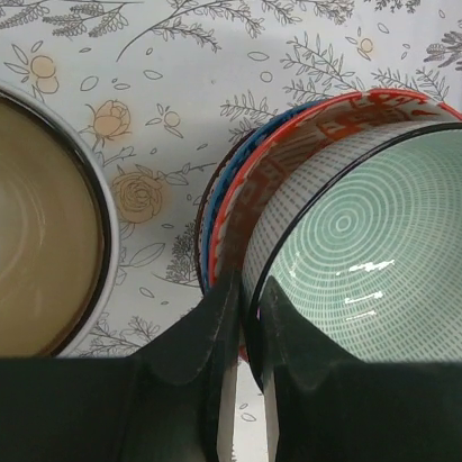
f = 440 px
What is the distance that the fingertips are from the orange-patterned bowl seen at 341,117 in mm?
61 millimeters.

